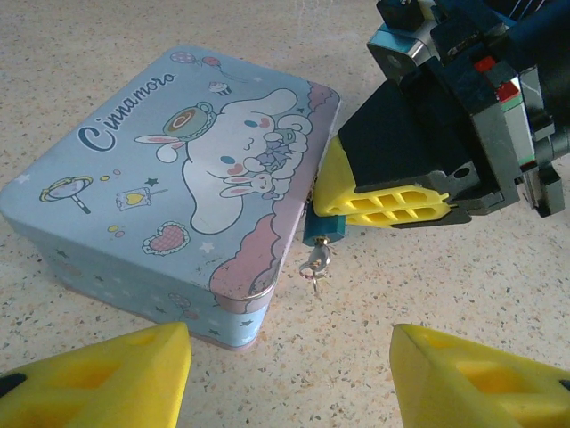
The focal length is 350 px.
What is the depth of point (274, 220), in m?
0.169
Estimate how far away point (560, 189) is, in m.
0.150
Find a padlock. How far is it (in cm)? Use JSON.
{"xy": [322, 232], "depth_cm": 18.7}
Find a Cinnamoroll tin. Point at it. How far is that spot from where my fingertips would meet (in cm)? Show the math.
Where the fingertips would meet: pixel (289, 343), depth ≈ 9.3 cm
Cinnamoroll tin: pixel (169, 169), depth ≈ 18.0 cm
Ahead = object depth − fingertip depth = 18.0 − 9.3 = 8.7 cm
Right of the fingertips ≈ -6.0 cm
Down from the fingertips ≈ -5.7 cm
Total distance = √(ahead² + right² + down²) = √(8.7² + (-6.0)² + (-5.7)²) = 12.0 cm
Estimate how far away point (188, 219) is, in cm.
16.3
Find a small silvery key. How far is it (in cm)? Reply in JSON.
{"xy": [316, 261], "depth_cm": 19.3}
